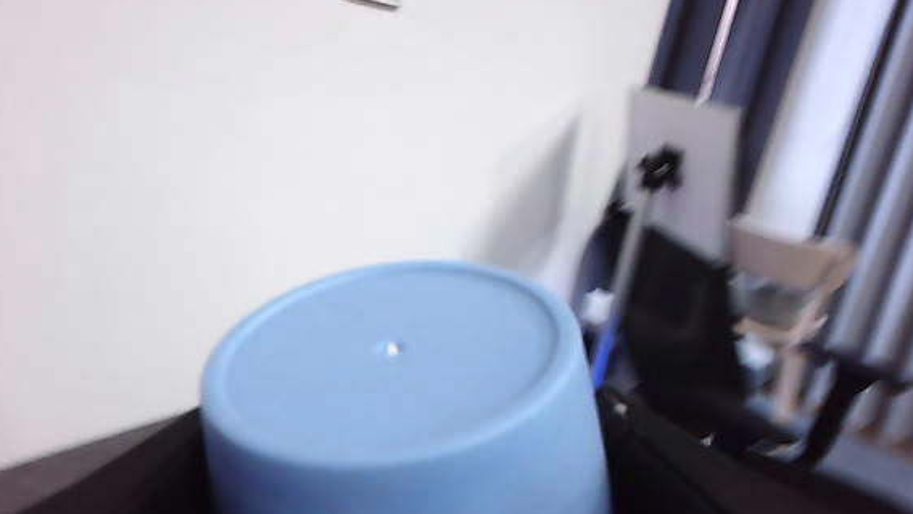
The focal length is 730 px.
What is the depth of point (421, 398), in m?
0.094
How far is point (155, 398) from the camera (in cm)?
80.1
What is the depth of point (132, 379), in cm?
76.7
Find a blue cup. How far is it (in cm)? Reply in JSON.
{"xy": [404, 445], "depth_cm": 8.7}
